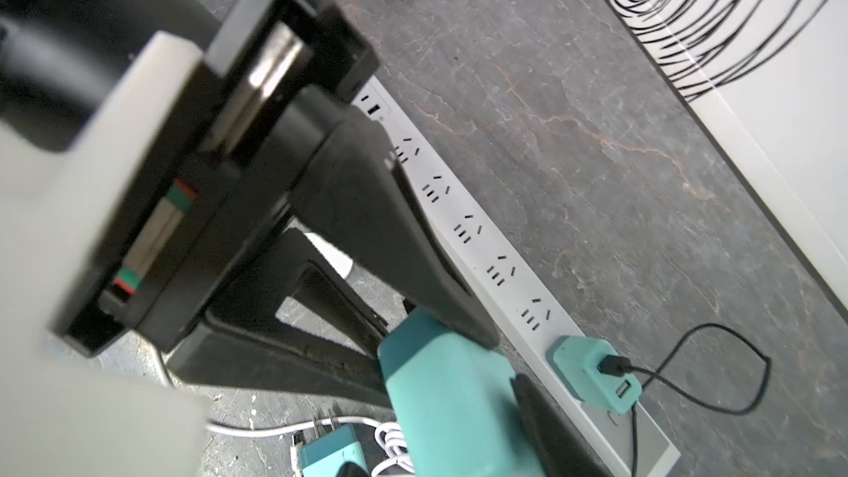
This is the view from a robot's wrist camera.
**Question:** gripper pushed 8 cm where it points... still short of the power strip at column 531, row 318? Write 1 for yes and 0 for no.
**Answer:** 1

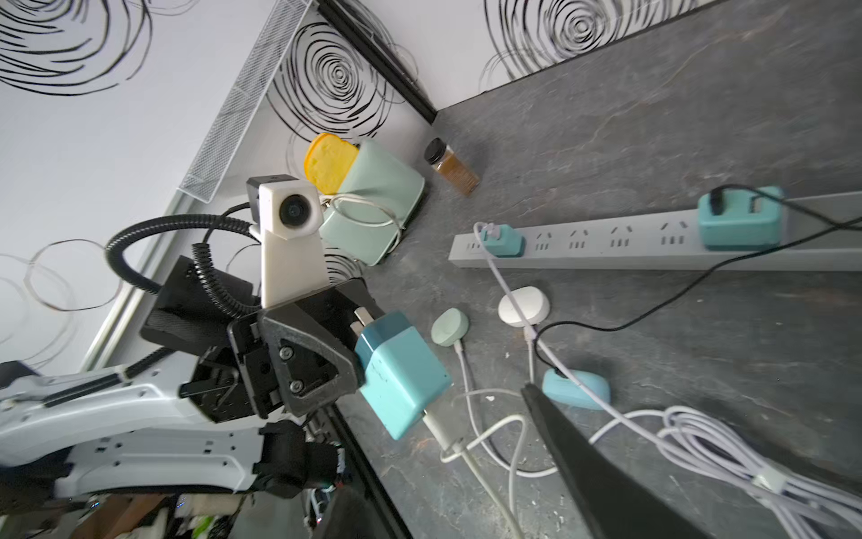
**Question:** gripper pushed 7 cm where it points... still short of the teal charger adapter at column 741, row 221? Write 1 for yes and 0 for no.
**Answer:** 1

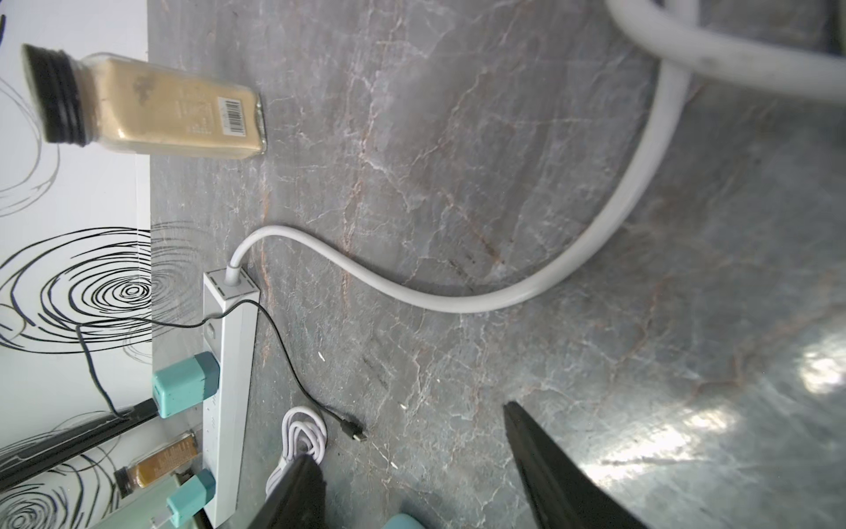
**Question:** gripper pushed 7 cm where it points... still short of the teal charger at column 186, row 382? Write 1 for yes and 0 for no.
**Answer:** 1

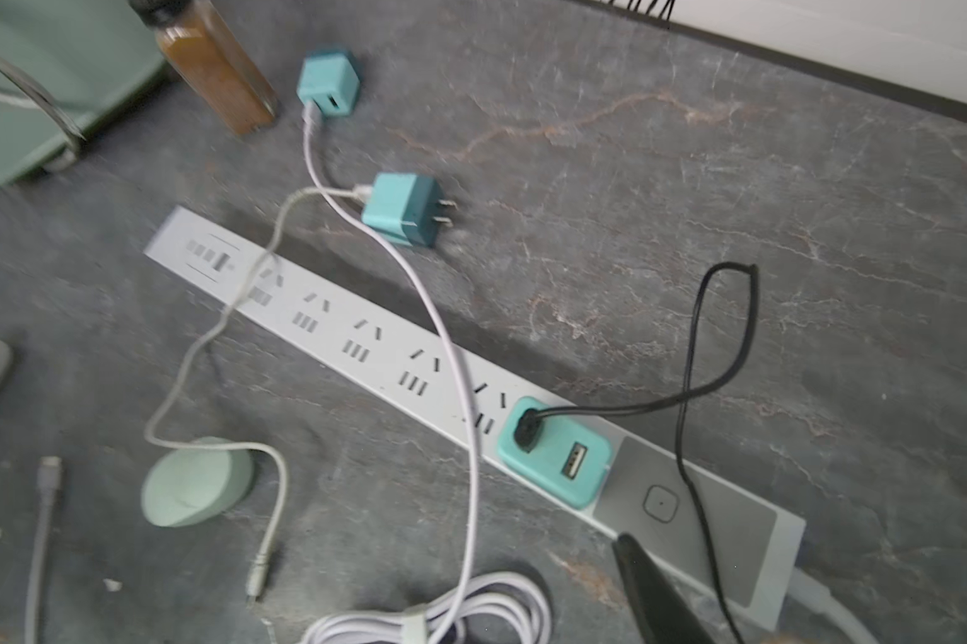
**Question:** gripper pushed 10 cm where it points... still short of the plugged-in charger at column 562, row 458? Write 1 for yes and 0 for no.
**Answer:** 0

